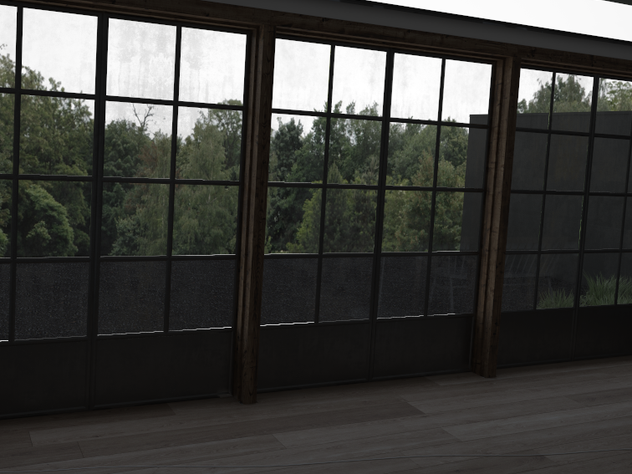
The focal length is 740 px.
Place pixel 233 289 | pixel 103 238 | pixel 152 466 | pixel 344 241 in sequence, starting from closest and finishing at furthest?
pixel 152 466 → pixel 103 238 → pixel 233 289 → pixel 344 241

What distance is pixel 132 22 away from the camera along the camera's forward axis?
388 centimetres

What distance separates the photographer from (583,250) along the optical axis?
555cm

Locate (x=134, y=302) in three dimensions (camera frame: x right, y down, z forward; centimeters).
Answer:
(-101, 36, 409)

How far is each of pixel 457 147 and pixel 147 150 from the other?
208cm

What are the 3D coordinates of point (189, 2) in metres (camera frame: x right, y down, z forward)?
(-0.67, -1.24, 3.85)

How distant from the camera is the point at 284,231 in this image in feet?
14.6

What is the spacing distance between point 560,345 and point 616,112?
5.87 feet

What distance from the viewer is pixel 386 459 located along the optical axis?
12.1 ft

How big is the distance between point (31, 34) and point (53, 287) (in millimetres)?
1310

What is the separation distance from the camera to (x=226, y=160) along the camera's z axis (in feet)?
13.8

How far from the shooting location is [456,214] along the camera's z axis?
4.99 meters

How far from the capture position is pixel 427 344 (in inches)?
198

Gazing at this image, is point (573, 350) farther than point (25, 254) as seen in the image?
Yes

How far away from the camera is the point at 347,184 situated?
4589 mm

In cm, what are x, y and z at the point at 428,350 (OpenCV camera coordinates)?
(76, 77, 504)

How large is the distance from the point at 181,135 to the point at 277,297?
114 centimetres

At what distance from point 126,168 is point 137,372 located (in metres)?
1.14

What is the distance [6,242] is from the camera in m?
3.75

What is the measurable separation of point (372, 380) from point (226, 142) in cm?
184

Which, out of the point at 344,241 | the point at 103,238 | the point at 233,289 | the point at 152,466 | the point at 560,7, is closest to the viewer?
the point at 152,466

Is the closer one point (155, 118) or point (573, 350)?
point (155, 118)

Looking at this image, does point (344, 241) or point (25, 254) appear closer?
point (25, 254)
